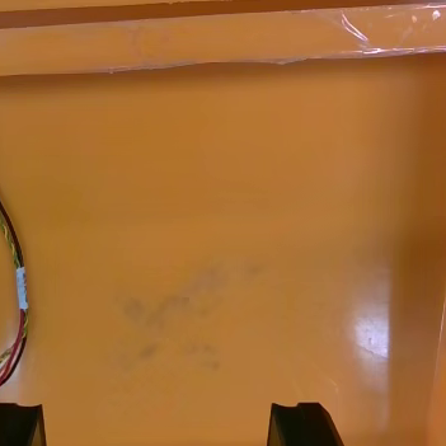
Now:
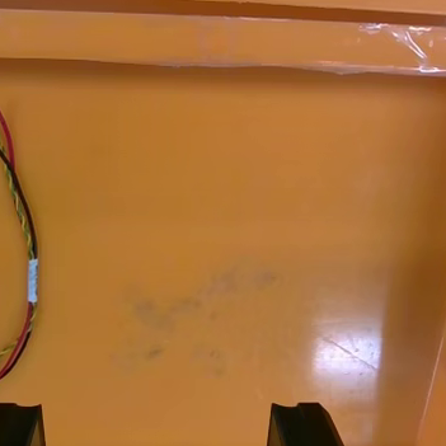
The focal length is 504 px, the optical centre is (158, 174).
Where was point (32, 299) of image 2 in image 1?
[23, 306]
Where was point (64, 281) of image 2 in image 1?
[52, 287]
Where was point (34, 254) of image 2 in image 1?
[20, 263]
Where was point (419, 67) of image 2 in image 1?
[361, 50]
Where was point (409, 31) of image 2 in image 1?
[346, 14]
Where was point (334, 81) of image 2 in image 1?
[299, 68]
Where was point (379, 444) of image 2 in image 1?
[389, 430]
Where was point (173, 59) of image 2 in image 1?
[109, 65]
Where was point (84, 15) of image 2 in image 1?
[17, 32]
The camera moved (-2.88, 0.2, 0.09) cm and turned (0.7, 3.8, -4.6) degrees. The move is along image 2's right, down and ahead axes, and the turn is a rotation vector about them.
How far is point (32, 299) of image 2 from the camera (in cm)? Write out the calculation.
Same point in image 1: (23, 306)
Lens distortion: small
Without the rotation = (23, 306) rotated by (-0.7, -3.8, 4.6) degrees = (-25, 303)
Parallax in x = -25 - 32 = -57 px
Pixels from centre = -25 - 158 = -183 px
Depth = (focal length · move right - pixels from centre · move ahead) / parallax = (504 · (-2.88) - (-183) · 0.09) / (-57) = (-1451.52 - (-16.47)) / (-57) = -1435.05 / (-57) = 25.2 cm
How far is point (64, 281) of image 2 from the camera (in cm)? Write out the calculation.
Same point in image 1: (52, 287)
Lens distortion: small
Without the rotation = (52, 287) rotated by (-0.7, -3.8, 4.6) degrees = (7, 285)
Parallax in x = 7 - 64 = -57 px
Pixels from centre = 7 - 158 = -151 px
Depth = (focal length · move right - pixels from centre · move ahead) / parallax = (504 · (-2.88) - (-151) · 0.09) / (-57) = (-1451.52 - (-13.59)) / (-57) = -1437.93 / (-57) = 25.2 cm
